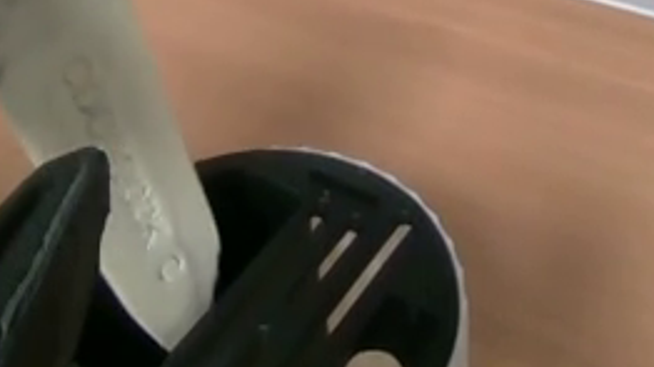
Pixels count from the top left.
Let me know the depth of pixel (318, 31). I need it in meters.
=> 0.715m
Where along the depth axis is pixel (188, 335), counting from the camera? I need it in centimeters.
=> 28.4cm
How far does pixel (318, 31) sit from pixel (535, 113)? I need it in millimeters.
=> 207mm
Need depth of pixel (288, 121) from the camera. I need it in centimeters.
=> 65.0cm
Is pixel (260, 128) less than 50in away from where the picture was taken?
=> yes
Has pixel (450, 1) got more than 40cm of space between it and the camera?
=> yes
